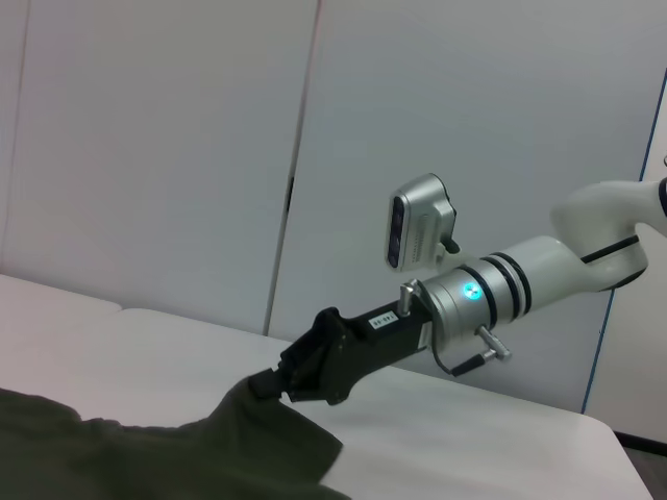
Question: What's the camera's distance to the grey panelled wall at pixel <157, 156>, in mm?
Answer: 821 millimeters.

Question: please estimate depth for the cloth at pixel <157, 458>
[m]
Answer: 0.426 meters.

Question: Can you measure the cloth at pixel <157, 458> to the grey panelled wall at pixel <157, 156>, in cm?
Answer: 48.5 centimeters.

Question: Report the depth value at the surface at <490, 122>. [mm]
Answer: 731 millimeters.

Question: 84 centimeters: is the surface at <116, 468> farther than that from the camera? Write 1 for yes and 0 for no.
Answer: 0

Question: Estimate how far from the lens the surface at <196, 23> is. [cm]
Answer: 78.9 centimeters.

